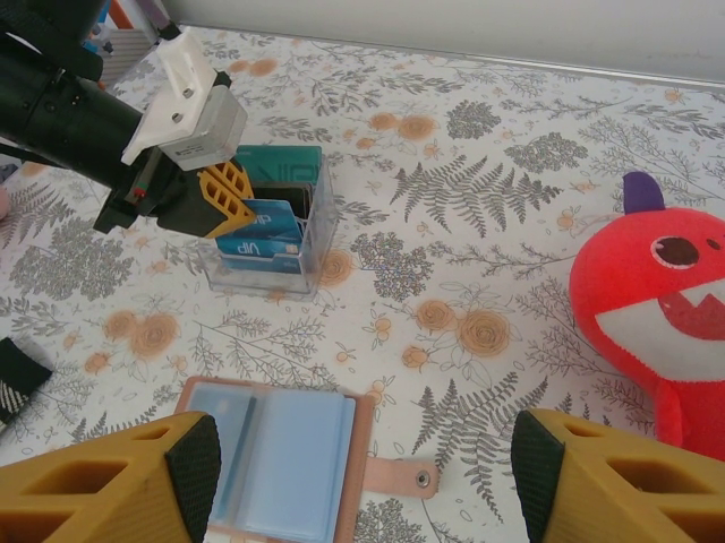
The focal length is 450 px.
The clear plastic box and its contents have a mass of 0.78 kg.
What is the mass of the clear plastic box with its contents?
0.78 kg
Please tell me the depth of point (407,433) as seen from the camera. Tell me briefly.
0.319 m, roughly.
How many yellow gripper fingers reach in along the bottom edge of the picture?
Two yellow gripper fingers reach in along the bottom edge.
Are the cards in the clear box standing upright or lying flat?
The cards in the clear box are standing upright.
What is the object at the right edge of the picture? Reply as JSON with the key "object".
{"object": "red plush toy"}
